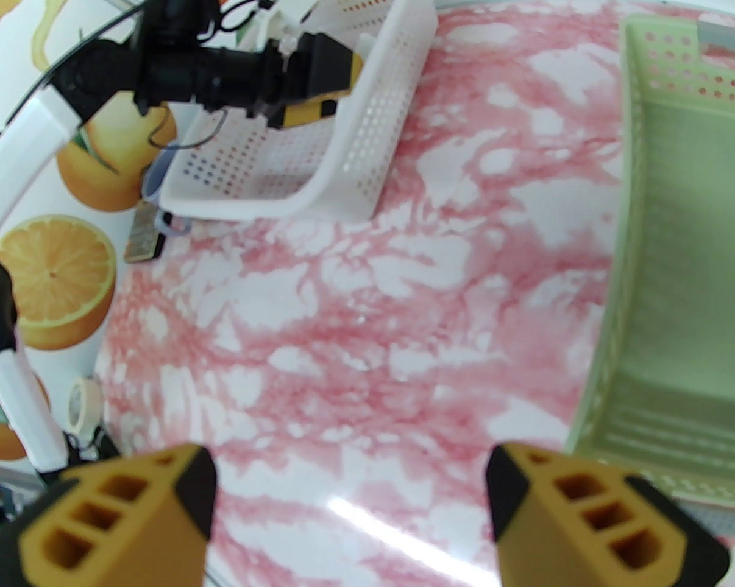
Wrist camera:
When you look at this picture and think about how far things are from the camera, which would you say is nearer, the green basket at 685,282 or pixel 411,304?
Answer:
The green basket at 685,282 sits closer.
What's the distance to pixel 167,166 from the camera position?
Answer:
49.5 centimeters from the camera.
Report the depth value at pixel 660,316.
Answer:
It's about 20.2 centimeters away.
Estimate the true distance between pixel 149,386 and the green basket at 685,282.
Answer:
Approximately 60.3 centimeters.
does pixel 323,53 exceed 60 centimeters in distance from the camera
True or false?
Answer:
false
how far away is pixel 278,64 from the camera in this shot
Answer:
28.9 centimeters or so.
